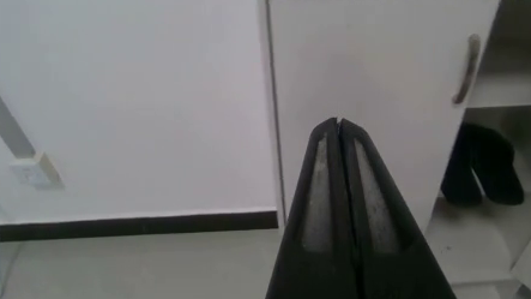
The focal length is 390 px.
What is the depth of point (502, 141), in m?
0.885
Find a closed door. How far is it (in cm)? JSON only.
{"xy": [368, 84], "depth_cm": 52.9}
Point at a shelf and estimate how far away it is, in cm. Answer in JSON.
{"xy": [524, 84], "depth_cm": 70.6}
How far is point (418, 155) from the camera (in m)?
0.633
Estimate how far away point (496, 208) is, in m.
1.046
